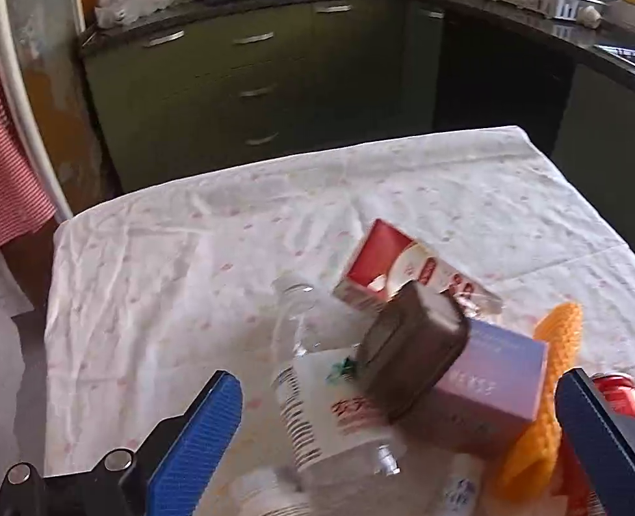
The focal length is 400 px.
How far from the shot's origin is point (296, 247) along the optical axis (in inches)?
15.25

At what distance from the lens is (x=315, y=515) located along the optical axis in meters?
0.183

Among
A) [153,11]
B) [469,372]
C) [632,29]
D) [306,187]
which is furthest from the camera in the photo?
[153,11]

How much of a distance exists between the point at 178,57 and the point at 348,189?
118.1cm

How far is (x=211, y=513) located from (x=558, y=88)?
1.137 m

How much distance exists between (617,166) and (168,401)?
1.026 m

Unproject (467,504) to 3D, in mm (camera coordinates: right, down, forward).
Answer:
(76, 135, 177)

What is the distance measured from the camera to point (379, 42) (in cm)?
147.0

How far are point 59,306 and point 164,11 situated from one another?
1.426 metres

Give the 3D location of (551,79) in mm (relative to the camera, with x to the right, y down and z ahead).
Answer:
(610, -499, 869)

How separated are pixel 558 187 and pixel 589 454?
0.456 meters

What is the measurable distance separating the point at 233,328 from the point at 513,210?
319 millimetres

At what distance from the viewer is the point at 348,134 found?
172.9 cm

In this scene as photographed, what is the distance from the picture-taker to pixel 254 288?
35.5cm

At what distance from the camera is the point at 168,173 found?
1.545 m

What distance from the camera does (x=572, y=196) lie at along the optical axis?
420 mm

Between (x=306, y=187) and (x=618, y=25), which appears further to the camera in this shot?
(x=618, y=25)

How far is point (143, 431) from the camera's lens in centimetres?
26.2

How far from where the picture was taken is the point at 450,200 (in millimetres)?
423

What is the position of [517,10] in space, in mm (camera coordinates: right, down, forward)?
(634, -861, 1049)

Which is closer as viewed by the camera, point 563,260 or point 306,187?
point 563,260

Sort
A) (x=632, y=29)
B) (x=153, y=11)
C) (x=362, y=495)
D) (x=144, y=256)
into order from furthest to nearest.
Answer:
1. (x=153, y=11)
2. (x=632, y=29)
3. (x=144, y=256)
4. (x=362, y=495)

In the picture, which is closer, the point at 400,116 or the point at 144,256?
the point at 144,256
